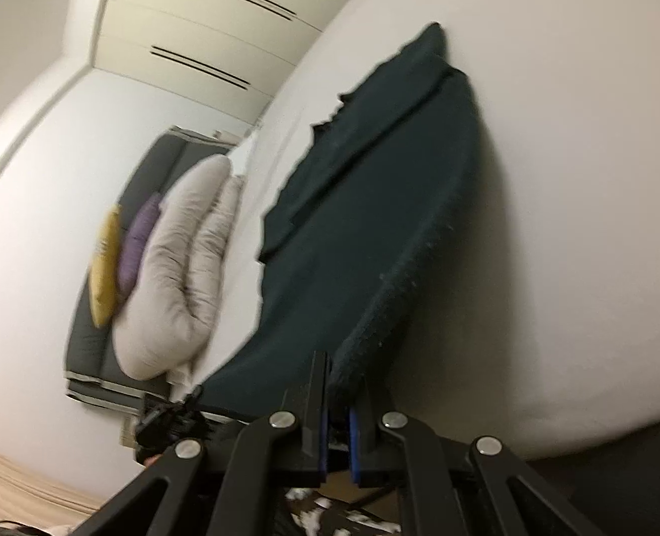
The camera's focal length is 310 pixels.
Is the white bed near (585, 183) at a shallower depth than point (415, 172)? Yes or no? Yes
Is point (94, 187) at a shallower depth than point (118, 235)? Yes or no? No
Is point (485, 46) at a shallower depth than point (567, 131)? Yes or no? No
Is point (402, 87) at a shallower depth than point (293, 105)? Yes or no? Yes
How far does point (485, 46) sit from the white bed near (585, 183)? 0.199 metres
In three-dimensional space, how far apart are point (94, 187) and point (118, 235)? 1.171 metres
